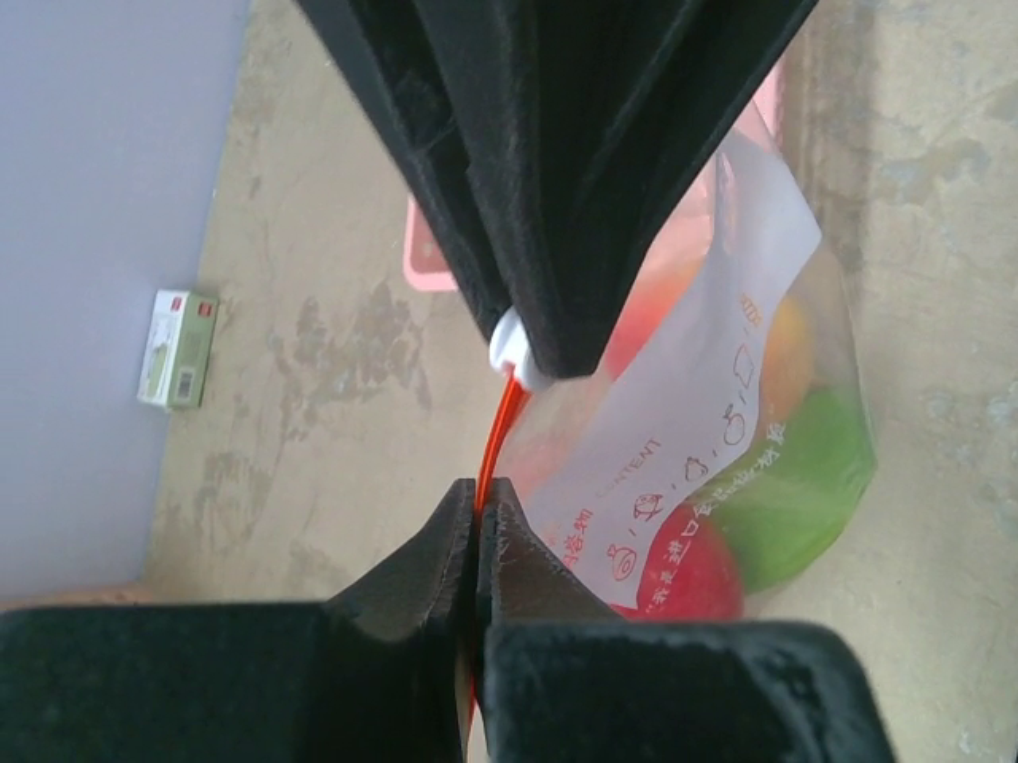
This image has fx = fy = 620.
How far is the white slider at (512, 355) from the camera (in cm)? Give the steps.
Real span ≈ 1.3 cm
Opposite edges: (497, 325), (530, 390)
Span in pixels = sqrt((530 - 497)^2 + (390 - 325)^2) = 73 px
Depth = focal length * real span / span in pixels = 620 * 1.3 / 73 = 11.0 cm
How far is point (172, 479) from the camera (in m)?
0.623
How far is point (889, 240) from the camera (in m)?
0.317
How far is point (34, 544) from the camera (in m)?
0.562
